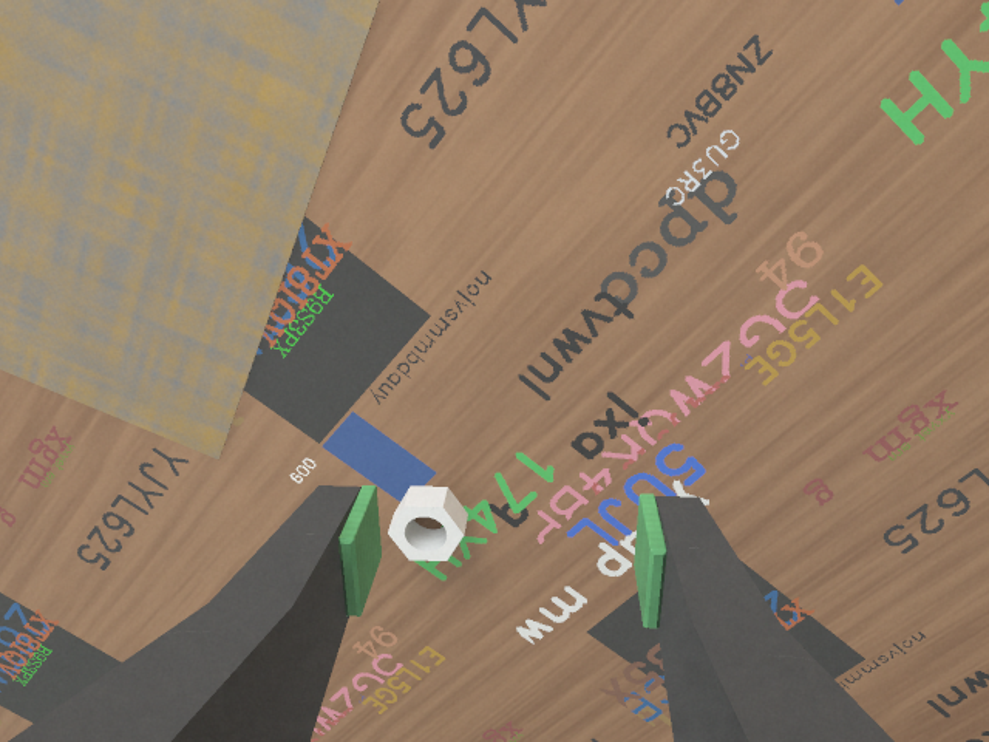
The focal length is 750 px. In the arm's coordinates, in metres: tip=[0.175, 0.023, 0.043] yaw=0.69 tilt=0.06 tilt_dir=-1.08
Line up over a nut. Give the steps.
Nut: at (422, 537)
Where the gripper would land: (531, 306)
Gap right in the picture ~ -0.032 m
Gap up in the picture ~ -0.071 m
Picture right, in the arm's axes = (cos(yaw), sin(yaw)) = (cos(0.69), sin(0.69)) = (0.771, 0.637)
Picture up, in the arm's axes = (-sin(yaw), cos(yaw)) = (-0.637, 0.771)
Move = gap right * picture right + gap up * picture up = -0.032 * (0.771, 0.637) + (-0.071) * (-0.637, 0.771) = (0.021, -0.075) m
Goal = tip + move = (0.175, 0.023) + (0.021, -0.075) = (0.196, -0.052) m
Length of the move = sqrt(0.021**2 + (-0.075)**2) = 0.078 m
Already lined up (within 0.02 m)? 0.078 >= 0.02, so no
